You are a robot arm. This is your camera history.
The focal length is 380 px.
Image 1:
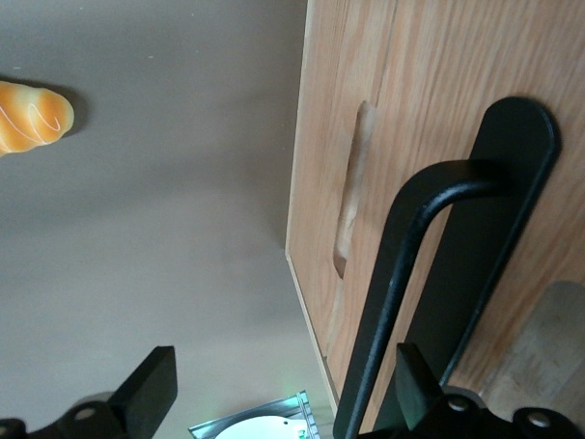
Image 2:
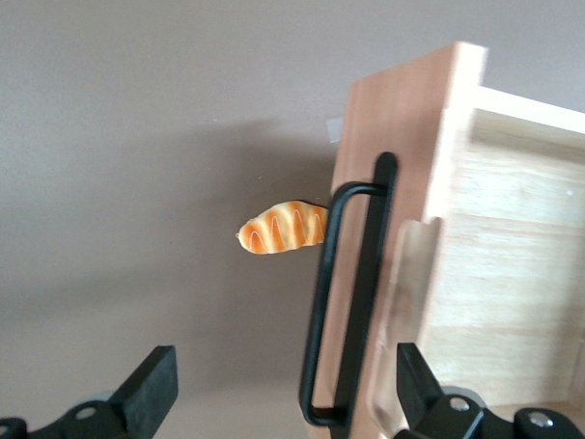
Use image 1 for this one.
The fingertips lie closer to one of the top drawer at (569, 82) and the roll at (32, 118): the top drawer.
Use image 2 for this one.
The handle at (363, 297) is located 8 cm from the end effector's fingertips.
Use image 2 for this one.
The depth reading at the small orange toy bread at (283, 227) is 46 cm.
